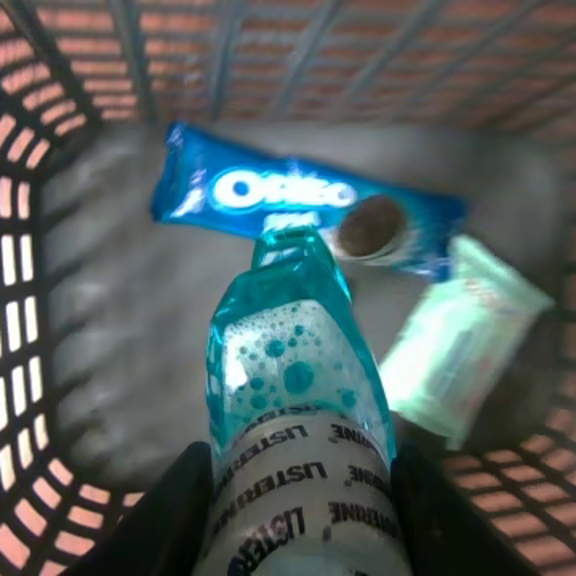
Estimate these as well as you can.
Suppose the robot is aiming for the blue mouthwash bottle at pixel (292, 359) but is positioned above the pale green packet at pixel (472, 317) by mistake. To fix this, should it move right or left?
Left
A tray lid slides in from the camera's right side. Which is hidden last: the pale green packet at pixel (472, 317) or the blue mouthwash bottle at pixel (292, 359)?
The blue mouthwash bottle
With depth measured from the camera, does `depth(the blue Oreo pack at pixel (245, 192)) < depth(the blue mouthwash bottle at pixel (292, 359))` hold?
No
